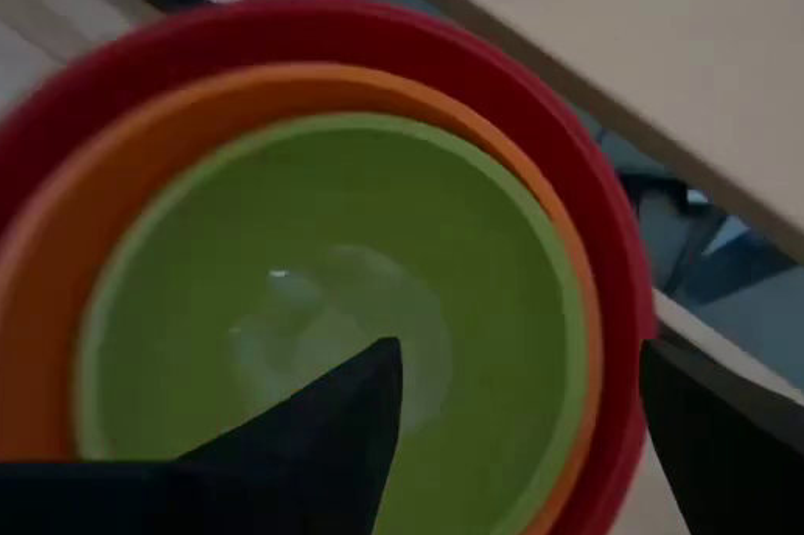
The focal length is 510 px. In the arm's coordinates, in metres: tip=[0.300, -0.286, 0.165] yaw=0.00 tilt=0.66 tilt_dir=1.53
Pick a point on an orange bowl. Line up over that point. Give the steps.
Orange bowl: at (80, 213)
Spot straight below the gripper: (480, 396)
Error right in the image ~ -0.163 m
Error up in the image ~ 0.065 m
Image right, in the arm's axes = (cos(yaw), sin(yaw)) = (cos(0.00), sin(0.00)) = (1.000, 0.000)
Image up, in the arm's axes = (-sin(yaw), cos(yaw)) = (0.000, 1.000)
Move = error right * image right + error up * image up = -0.163 * (1.000, 0.000) + 0.065 * (0.000, 1.000) = (-0.163, 0.065) m
Target = tip + move = (0.300, -0.286) + (-0.163, 0.065) = (0.137, -0.221) m
Distance to move = sqrt((-0.163)**2 + 0.065**2) = 0.175 m
Lined up before moving (within 0.02 m)? 0.175 >= 0.02, so no
